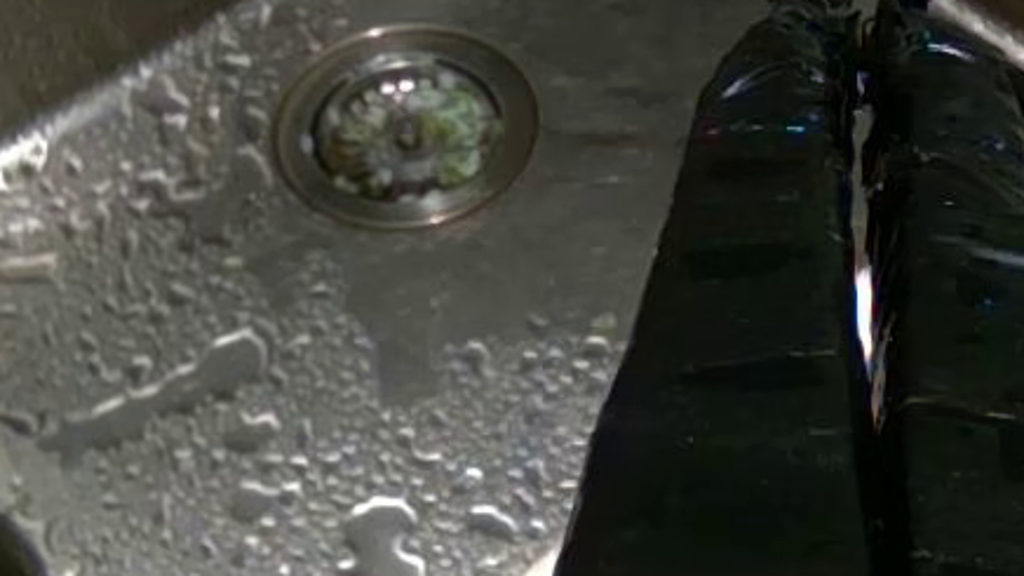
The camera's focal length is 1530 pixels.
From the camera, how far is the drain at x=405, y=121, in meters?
0.678
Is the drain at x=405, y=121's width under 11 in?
Yep
